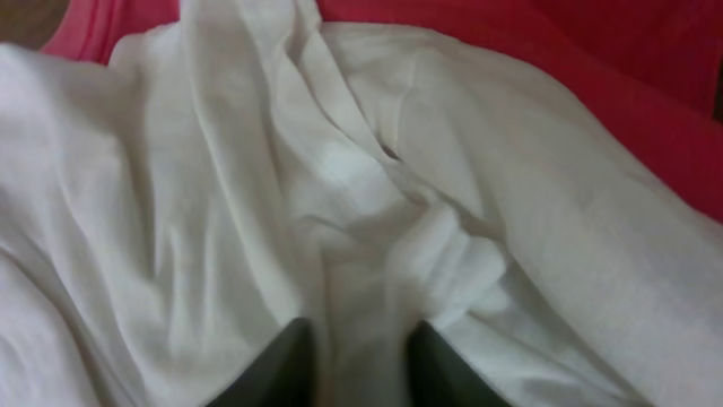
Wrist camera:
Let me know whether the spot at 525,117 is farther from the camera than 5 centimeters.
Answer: yes
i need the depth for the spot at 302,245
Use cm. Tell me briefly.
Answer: The spot at 302,245 sits 12.0 centimeters from the camera.
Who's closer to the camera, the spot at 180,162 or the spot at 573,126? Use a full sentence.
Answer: Comparing the spot at 180,162 with the spot at 573,126, the nearer to the camera is the spot at 573,126.
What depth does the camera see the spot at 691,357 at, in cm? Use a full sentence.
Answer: The distance between the camera and the spot at 691,357 comes out to 8.0 centimeters.
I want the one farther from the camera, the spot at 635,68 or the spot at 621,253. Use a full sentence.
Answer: Between the spot at 621,253 and the spot at 635,68, the one that lies farther from the camera is the spot at 635,68.
